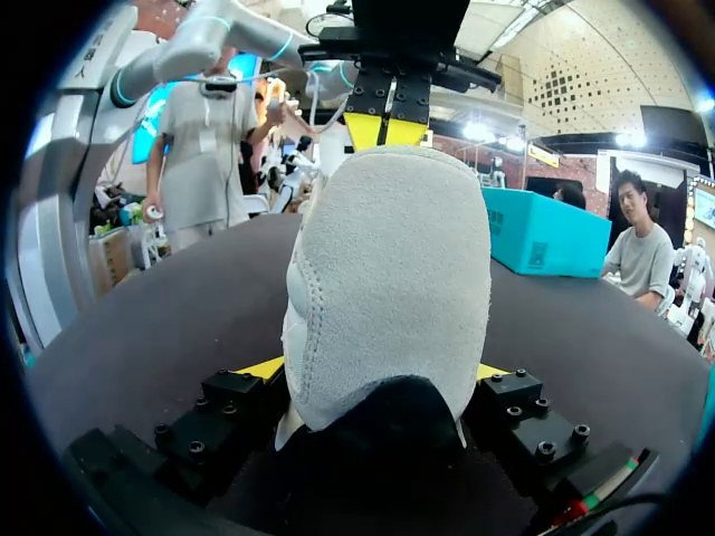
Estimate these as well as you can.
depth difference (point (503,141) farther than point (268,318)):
448.7 cm.
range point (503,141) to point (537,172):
120.0 cm.
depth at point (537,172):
445.8 cm.
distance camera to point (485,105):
445.7 cm.
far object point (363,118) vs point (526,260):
Point (526,260).
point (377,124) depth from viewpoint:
10.4 cm.
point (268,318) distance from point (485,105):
688.5 cm.
